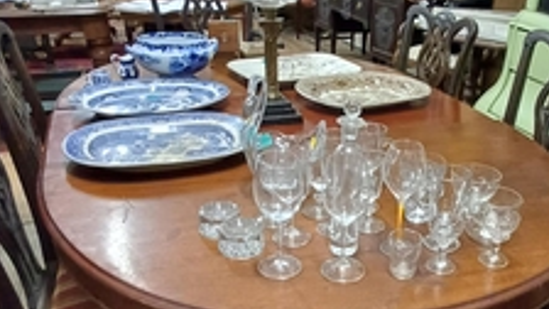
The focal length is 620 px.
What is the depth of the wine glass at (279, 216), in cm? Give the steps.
Edges: (279, 140), (279, 281)
Physical span ≈ 24.5 cm
Apparent span = 281 - 140 = 141 px
Distance = focal length × physical span / apparent span = 620 × 24.5 / 141 = 107.7 cm
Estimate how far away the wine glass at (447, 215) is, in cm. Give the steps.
Edges: (457, 171), (433, 274)
Physical span ≈ 18.7 cm
Apparent span = √((457 - 433)² + (274 - 171)²) = 106 px
Distance = focal length × physical span / apparent span = 620 × 18.7 / 106 = 109.4 cm
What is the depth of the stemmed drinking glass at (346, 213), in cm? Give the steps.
Edges: (346, 142), (342, 284)
Physical span ≈ 24.7 cm
Apparent span = √((346 - 342)² + (284 - 142)²) = 142 px
Distance = focal length × physical span / apparent span = 620 × 24.7 / 142 = 107.8 cm
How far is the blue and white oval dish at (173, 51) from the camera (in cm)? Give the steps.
Edges: (129, 51), (217, 49)
Physical span ≈ 28.0 cm
Apparent span = √((217 - 129)² + (51 - 49)²) = 88 px
Distance = focal length × physical span / apparent span = 620 × 28.0 / 88 = 197.3 cm
